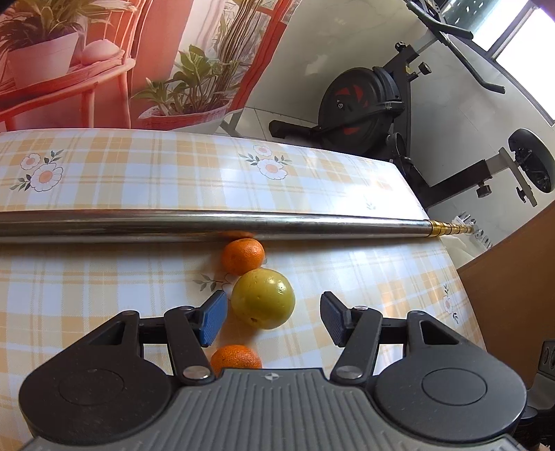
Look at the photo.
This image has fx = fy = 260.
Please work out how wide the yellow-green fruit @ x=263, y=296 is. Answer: ~1.8in
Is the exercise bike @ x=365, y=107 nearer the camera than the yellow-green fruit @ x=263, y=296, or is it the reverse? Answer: the yellow-green fruit
